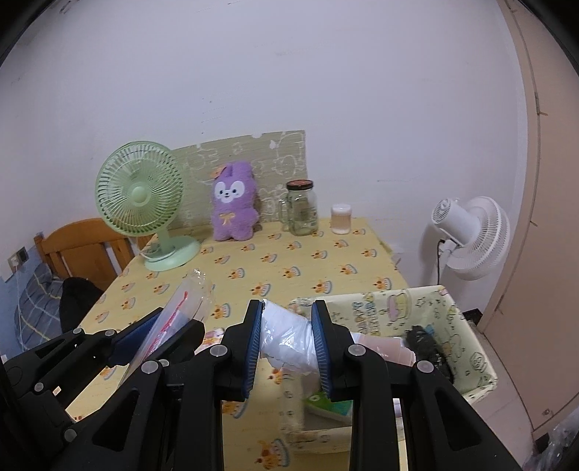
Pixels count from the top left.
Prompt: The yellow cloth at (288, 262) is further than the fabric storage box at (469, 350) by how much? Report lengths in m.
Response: Approximately 0.351 m.

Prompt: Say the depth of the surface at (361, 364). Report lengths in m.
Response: Approximately 0.068 m.

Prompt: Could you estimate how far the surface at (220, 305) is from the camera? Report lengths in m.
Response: Approximately 0.390 m.

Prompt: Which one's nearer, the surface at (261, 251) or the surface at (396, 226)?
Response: The surface at (261, 251).

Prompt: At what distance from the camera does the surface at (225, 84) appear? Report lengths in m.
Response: Approximately 0.542 m.

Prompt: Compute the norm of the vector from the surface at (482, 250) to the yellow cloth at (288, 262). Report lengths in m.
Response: Approximately 0.569 m.

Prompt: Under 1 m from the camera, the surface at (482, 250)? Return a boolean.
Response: True

